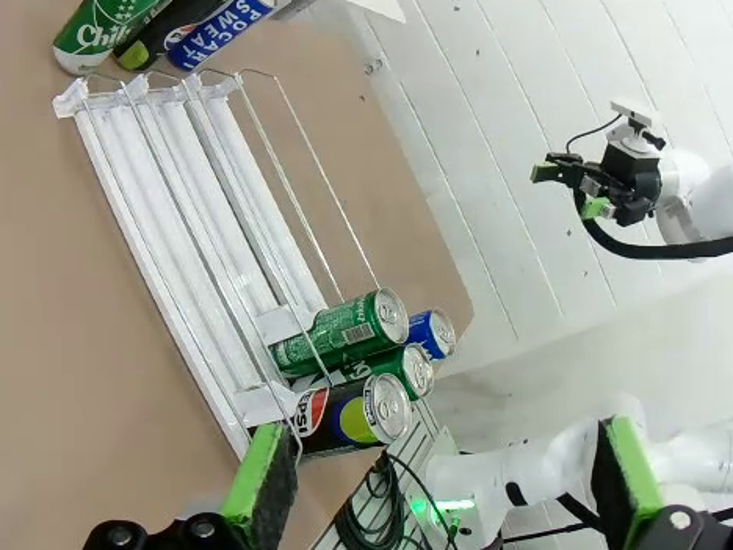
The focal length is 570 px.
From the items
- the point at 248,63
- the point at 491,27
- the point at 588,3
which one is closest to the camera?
the point at 248,63

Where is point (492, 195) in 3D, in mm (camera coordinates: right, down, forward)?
(420, -264, 1848)

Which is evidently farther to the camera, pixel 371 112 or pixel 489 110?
pixel 489 110

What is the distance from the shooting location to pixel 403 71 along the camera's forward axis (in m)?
1.872

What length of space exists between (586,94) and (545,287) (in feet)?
2.123

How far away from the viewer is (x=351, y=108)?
91.7 cm

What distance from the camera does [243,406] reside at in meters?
0.473

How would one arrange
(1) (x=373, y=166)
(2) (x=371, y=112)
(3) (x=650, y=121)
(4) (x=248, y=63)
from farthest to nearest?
1. (2) (x=371, y=112)
2. (1) (x=373, y=166)
3. (4) (x=248, y=63)
4. (3) (x=650, y=121)

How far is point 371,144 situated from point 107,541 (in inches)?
35.18

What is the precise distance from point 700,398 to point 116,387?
6.089 feet

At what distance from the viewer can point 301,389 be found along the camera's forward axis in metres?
0.530

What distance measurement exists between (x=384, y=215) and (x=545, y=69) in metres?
1.084

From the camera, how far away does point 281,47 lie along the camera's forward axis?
78.6 centimetres

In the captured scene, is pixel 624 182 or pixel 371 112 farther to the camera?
pixel 371 112

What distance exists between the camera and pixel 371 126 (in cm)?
97.0

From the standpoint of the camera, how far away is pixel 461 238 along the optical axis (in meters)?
1.943

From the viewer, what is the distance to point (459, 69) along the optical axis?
1774 mm

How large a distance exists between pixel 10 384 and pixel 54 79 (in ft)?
0.881

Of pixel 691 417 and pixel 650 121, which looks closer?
pixel 650 121

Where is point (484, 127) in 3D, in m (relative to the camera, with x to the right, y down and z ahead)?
(0.389, -0.481, 1.795)

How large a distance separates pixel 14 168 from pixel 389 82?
5.464 feet

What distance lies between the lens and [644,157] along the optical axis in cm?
65.1

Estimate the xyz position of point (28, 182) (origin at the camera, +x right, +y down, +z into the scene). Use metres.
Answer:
(-0.261, -0.070, 0.381)
